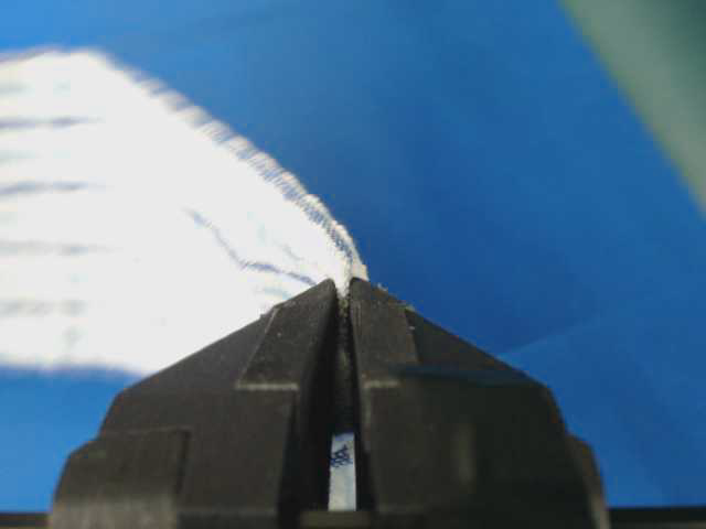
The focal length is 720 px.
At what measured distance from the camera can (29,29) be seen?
485 millimetres

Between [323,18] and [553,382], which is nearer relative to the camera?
[553,382]

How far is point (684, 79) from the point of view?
408 millimetres

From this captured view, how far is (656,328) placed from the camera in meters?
0.34

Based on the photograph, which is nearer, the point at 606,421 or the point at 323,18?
the point at 606,421

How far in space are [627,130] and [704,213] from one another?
0.06 m

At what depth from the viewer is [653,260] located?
35.7 cm

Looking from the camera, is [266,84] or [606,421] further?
[266,84]

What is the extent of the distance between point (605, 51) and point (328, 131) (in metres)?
0.17

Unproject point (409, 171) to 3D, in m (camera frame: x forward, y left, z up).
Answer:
(0.396, -0.034, 0.057)

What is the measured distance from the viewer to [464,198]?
1.259 ft

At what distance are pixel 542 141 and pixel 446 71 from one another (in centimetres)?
7.6

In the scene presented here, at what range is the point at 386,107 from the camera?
0.42 m

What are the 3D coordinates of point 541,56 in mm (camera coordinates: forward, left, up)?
(432, -116, 131)

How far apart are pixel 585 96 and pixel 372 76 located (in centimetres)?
12.5

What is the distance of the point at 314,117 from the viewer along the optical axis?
0.42 m

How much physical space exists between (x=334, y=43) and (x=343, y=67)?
0.02 metres

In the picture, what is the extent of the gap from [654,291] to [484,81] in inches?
6.30

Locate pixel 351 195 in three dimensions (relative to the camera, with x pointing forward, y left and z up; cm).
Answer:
(39.2, -0.2, 4.3)

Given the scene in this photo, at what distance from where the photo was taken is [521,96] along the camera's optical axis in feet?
1.37

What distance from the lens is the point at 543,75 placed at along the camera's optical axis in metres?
0.42
